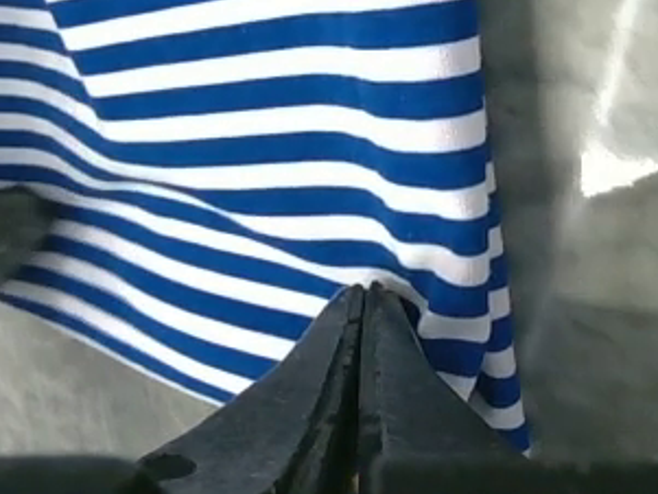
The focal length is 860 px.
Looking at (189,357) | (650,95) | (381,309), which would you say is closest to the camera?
(650,95)

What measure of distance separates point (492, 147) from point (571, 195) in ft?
0.047

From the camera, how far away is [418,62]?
0.114 metres

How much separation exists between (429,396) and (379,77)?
0.048 meters

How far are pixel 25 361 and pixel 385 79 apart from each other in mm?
270

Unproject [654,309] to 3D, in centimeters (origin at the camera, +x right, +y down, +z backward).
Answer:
(4.3, 0.8, -11.1)

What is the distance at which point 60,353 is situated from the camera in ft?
1.024

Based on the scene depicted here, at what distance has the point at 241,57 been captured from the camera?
15.2cm

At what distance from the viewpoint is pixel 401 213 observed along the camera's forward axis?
0.419ft

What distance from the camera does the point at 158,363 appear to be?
216 millimetres

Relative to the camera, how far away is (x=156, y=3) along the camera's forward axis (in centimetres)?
16.3

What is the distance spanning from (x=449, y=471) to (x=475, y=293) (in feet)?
0.297

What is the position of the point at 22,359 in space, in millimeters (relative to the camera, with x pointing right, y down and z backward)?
(-119, 44, -349)

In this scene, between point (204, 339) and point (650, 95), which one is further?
point (204, 339)

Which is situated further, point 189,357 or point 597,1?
point 189,357

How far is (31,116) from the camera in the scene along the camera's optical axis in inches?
8.95

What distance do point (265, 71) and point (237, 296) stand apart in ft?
0.175

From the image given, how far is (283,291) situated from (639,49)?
9.0 centimetres

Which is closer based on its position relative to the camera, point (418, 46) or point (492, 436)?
point (492, 436)

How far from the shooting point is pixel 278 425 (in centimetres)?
8.9

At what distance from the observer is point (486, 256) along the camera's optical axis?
121mm

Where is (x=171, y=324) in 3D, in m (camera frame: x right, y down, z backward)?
(-0.036, 0.018, -0.205)

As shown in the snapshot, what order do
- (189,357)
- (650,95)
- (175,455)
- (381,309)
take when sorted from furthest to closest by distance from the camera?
(189,357) > (381,309) > (650,95) > (175,455)
